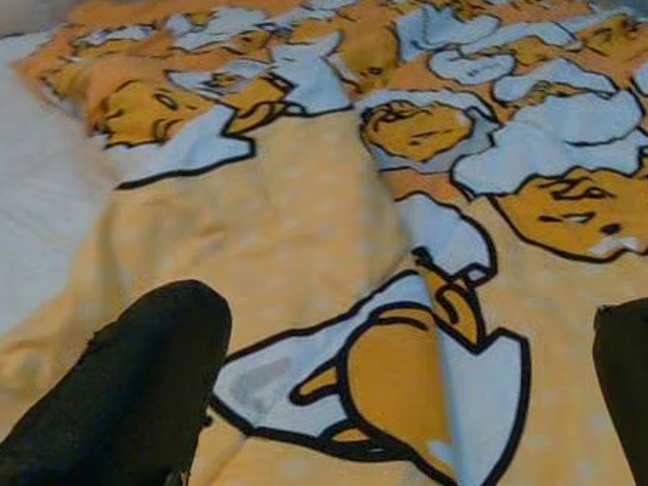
In camera coordinates, the spot at <324, 269> has a depth of 0.35m.
Between the spot at <302, 189> and the spot at <273, 386>, the one that lies farther from the camera is the spot at <302, 189>.
The depth of the spot at <26, 169> is 0.64m.
From the viewpoint, the spot at <305, 153> is farther than the spot at <223, 272> by approximately 0.07m.
The vector from the spot at <324, 269> to the spot at <273, 386> has a length of 0.08m.
The 3D distance between the spot at <223, 272> and the spot at <142, 183> comes to 0.10m.
